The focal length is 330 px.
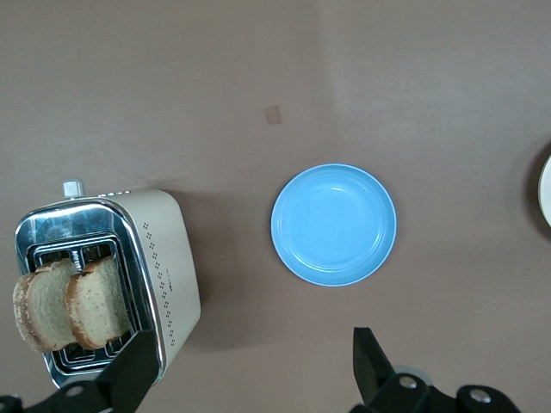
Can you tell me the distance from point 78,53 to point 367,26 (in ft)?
1.522

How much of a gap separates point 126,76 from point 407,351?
661mm

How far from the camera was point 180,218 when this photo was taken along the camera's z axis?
540 mm

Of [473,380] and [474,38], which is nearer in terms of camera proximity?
[474,38]

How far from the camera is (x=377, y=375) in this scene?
0.114 metres

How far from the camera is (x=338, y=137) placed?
535 mm

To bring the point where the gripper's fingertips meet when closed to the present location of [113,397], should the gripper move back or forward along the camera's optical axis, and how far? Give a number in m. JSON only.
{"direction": "back", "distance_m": 0.052}

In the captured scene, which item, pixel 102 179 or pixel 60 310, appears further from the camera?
pixel 102 179

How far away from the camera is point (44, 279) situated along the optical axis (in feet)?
1.237

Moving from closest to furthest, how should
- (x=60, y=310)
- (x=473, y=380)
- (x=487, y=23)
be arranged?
(x=60, y=310)
(x=487, y=23)
(x=473, y=380)

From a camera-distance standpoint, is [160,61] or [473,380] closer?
[160,61]

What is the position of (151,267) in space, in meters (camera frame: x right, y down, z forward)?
(-0.155, 0.070, 0.409)

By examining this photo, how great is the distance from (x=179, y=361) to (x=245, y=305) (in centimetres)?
16.4

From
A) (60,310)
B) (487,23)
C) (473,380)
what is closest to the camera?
(60,310)

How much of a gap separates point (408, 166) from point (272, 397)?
468mm

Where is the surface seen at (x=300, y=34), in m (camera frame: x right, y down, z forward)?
(0.036, -0.274, 0.519)

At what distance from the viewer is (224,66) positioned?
0.530 m

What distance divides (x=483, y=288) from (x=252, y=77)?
1.692 ft

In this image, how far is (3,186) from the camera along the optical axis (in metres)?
0.571

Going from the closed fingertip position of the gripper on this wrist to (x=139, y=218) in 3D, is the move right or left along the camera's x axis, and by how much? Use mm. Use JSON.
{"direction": "left", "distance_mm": 160}

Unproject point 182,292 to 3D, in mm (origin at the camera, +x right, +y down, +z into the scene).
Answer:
(-139, 121, 487)

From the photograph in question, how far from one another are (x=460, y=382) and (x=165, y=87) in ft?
2.324

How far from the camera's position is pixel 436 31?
0.509 m

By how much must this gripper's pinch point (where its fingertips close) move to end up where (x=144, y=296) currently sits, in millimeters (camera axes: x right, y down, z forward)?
(-149, 41, 231)

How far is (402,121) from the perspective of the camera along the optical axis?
0.528m

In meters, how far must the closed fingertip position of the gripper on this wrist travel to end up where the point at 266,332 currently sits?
0.445

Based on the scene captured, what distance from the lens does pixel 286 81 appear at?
52.8cm
